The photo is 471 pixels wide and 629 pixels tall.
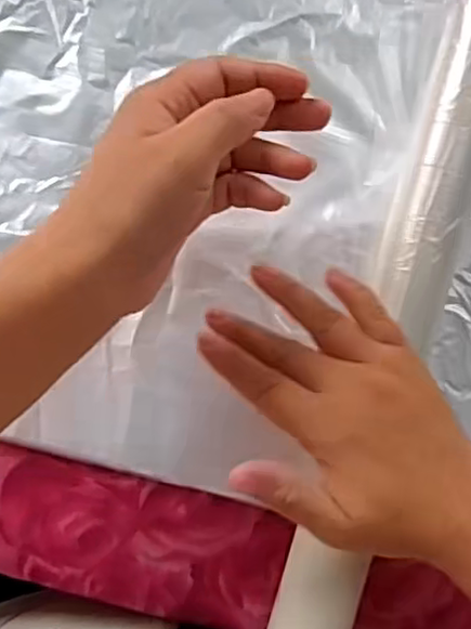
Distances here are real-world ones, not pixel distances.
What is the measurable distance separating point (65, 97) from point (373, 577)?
0.295m

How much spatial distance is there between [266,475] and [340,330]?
73mm

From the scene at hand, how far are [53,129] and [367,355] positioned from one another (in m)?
0.197

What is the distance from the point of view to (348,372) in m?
0.302

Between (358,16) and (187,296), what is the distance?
0.570ft

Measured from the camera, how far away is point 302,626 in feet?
1.091

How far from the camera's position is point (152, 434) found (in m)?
0.365

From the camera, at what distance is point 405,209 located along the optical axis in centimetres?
35.2

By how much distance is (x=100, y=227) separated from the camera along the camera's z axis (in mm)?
261

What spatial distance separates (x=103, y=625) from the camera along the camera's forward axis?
15.12 inches

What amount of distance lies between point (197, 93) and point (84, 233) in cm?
7.7

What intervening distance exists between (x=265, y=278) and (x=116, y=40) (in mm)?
154

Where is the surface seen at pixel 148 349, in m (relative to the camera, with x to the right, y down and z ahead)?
(-0.043, 0.019, 0.369)

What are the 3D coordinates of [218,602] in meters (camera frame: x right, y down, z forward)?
(-0.009, 0.153, 0.367)

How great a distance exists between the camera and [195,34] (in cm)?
38.0

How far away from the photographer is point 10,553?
37.0cm

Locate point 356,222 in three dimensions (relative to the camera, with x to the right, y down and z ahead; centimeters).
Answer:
(6.5, -4.7, 37.3)

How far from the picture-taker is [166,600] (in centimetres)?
36.8
